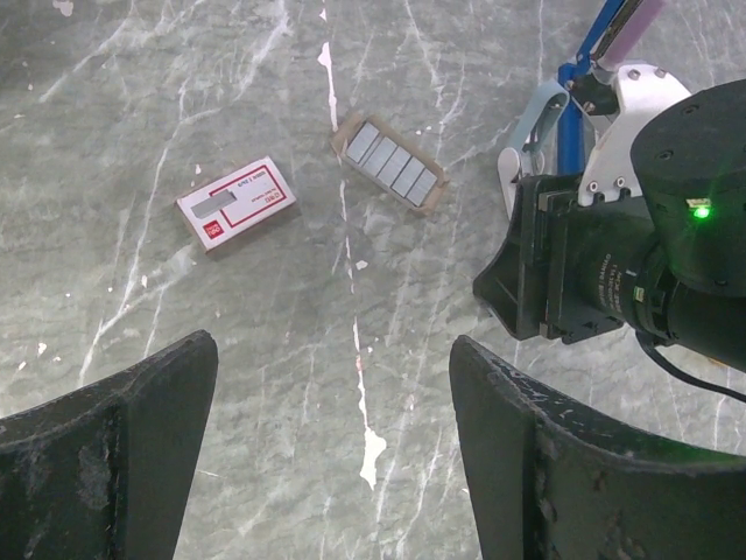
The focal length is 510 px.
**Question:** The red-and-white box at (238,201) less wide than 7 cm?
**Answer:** Yes.

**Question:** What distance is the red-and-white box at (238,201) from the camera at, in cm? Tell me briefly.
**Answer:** The distance between the lens and the red-and-white box at (238,201) is 32.5 cm.

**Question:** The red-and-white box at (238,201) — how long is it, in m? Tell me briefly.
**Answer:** From one end to the other, the red-and-white box at (238,201) is roughly 0.068 m.

